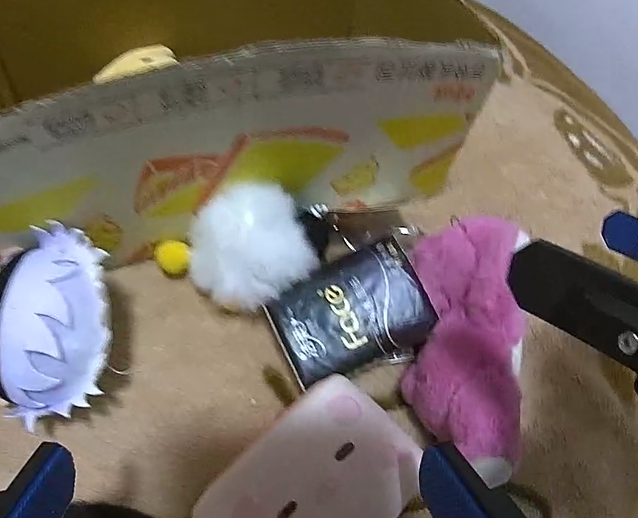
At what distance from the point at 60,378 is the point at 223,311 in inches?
3.27

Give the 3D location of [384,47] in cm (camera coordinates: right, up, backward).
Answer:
(2.6, 7.7, -14.4)

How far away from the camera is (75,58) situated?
0.221m

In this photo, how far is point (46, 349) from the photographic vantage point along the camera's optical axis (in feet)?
0.426

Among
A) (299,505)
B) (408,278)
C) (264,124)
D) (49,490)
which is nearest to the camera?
(49,490)

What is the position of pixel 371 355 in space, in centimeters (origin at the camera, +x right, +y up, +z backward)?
(2.2, -3.9, -17.2)

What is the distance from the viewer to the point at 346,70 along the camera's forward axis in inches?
5.83

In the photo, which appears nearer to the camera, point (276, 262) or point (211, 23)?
point (276, 262)

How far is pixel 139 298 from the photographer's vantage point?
0.194 metres

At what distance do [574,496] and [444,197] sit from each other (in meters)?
0.192

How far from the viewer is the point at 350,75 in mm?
150

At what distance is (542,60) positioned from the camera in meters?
0.448

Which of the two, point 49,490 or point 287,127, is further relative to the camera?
point 287,127

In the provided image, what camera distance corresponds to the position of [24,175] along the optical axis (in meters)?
0.125

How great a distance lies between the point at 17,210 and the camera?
137 mm

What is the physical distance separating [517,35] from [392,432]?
1.816 feet

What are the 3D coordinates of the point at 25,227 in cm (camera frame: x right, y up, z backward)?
(-11.7, 1.7, -14.5)

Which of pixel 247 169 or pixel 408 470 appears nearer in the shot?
pixel 408 470

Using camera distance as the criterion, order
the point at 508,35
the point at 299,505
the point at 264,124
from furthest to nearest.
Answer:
the point at 508,35, the point at 264,124, the point at 299,505

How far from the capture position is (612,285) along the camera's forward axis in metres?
0.084

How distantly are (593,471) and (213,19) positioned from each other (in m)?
0.357

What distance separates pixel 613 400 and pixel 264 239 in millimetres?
233

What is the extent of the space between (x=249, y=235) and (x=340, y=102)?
6.5 centimetres
